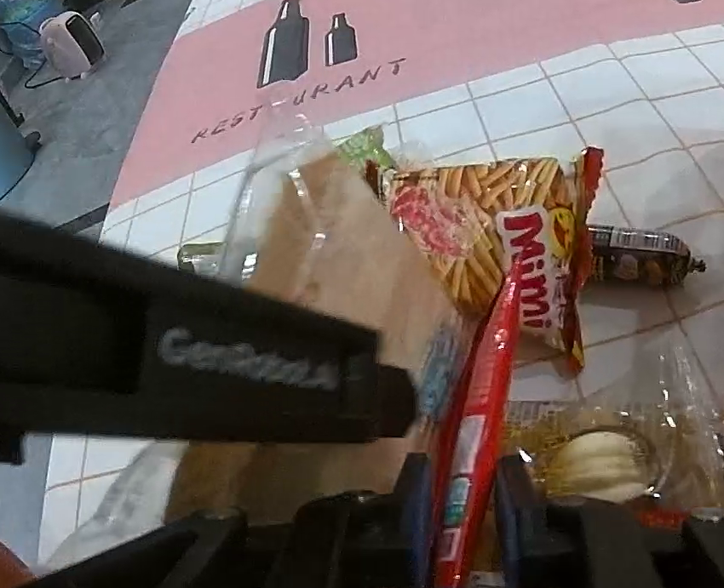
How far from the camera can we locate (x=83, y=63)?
1.887 m

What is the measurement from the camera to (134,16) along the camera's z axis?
2189 millimetres

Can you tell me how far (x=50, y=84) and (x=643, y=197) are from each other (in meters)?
2.292

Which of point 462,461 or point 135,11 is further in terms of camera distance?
point 135,11

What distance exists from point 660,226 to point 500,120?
12.3cm

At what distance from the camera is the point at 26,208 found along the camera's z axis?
1442mm

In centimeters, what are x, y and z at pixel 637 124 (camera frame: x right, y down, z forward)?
(14.5, -9.3, 31.3)

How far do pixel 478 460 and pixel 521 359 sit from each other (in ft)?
0.416

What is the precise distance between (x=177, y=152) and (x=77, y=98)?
164.2cm

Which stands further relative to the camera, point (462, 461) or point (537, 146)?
point (537, 146)

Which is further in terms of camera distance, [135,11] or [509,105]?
[135,11]

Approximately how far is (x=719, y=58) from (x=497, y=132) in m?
0.152

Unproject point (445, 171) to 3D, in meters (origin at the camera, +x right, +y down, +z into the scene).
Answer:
(0.031, -0.047, 0.241)

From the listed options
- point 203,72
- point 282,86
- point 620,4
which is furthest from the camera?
point 203,72

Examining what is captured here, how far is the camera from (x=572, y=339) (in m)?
0.229

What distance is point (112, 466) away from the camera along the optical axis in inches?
11.39

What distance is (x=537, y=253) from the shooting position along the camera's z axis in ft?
0.726

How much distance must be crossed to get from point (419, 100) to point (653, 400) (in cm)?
24.9

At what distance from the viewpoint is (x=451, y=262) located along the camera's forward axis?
22.8cm

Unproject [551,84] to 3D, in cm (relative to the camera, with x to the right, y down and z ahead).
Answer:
(11.1, -12.8, 35.8)

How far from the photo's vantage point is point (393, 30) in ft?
1.536

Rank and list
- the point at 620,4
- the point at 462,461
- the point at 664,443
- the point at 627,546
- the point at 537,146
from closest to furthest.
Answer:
the point at 627,546
the point at 462,461
the point at 664,443
the point at 537,146
the point at 620,4

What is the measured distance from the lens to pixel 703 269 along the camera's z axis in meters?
0.237
